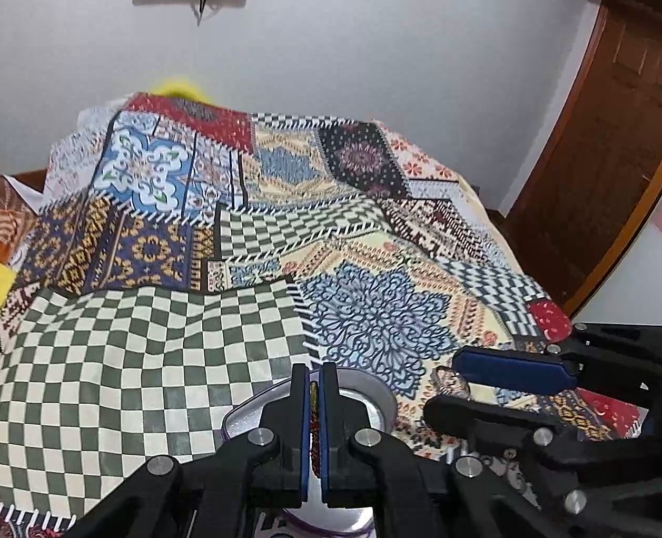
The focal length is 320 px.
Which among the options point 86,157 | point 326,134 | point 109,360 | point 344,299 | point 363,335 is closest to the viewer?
point 109,360

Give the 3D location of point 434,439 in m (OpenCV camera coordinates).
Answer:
(0.068, 0.107, 0.179)

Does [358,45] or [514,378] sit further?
[358,45]

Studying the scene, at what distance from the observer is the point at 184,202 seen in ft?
1.174

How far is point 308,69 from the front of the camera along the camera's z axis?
1.108 meters

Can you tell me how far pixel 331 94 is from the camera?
1215 mm

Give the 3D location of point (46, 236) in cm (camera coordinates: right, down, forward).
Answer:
(-32.2, -4.5, 26.2)

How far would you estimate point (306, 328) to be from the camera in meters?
0.232

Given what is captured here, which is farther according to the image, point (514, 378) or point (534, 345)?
point (534, 345)

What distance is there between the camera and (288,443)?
7.6 centimetres

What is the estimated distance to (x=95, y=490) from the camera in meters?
0.111

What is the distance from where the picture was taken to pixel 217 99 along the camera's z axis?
1.072 meters

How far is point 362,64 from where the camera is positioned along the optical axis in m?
1.148

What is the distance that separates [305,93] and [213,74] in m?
0.378

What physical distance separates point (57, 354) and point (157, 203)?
0.226 meters

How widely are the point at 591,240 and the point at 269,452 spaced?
1937 millimetres

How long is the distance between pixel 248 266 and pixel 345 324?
12.6 centimetres

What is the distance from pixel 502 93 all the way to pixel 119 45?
179.9 centimetres

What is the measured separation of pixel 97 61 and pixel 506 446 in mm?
1387

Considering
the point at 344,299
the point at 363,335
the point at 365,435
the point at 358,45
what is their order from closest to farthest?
the point at 365,435 → the point at 363,335 → the point at 344,299 → the point at 358,45

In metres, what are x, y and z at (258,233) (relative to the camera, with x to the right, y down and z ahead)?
(-0.085, -0.043, 0.375)

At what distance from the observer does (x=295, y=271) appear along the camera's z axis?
29.2 centimetres

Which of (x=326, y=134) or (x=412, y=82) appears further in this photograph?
(x=412, y=82)
